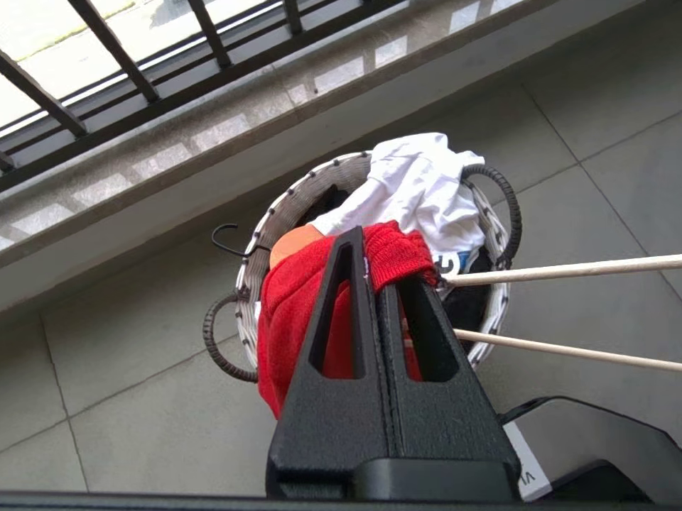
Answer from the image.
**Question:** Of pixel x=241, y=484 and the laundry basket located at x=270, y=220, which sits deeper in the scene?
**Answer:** pixel x=241, y=484

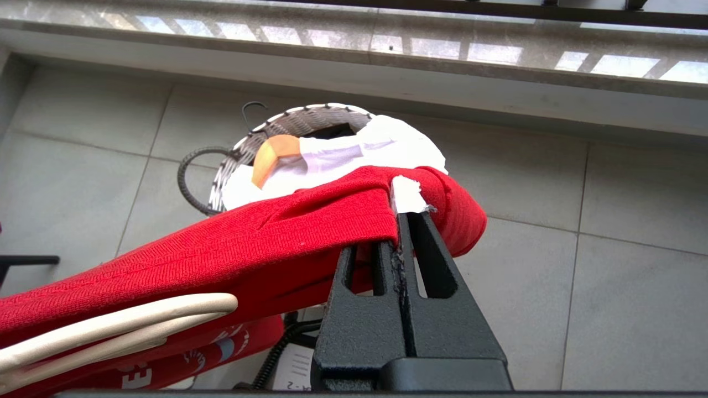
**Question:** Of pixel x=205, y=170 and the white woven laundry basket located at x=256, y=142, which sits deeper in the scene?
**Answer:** pixel x=205, y=170

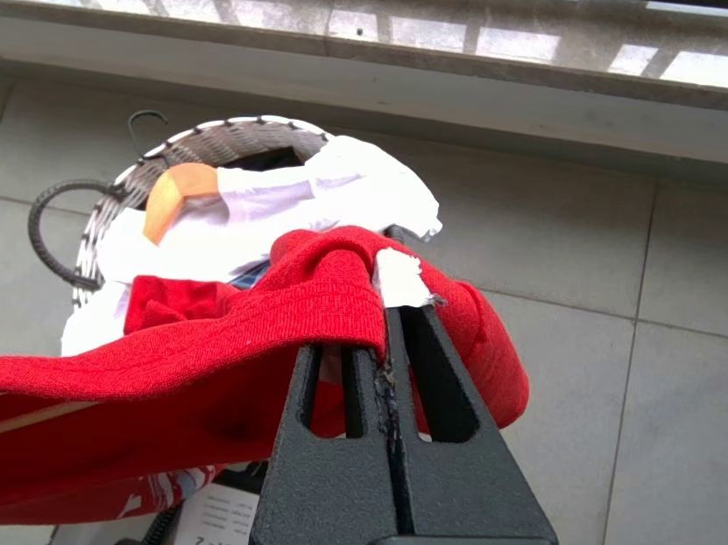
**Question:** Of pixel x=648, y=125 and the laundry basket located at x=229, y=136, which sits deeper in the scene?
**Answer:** pixel x=648, y=125

